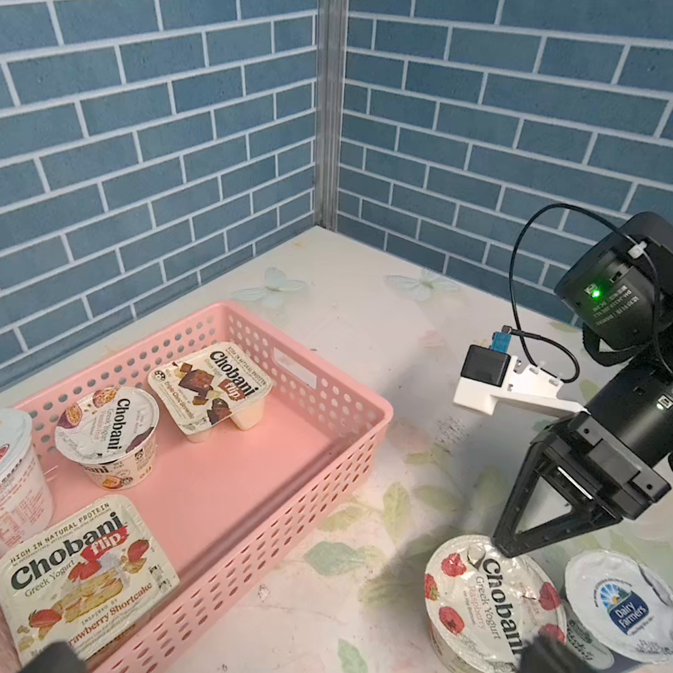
the round Chobani cup at pixel (x=103, y=434) lateral displacement (cm)	left by 18
gripper lateral delta to the pink basket at pixel (x=230, y=499) (cm)	left by 7
fingertip plane to the pink basket at pixel (x=230, y=499) (cm)	28
tool tip to the round Chobani cup at pixel (x=103, y=434) along axis (cm)	30
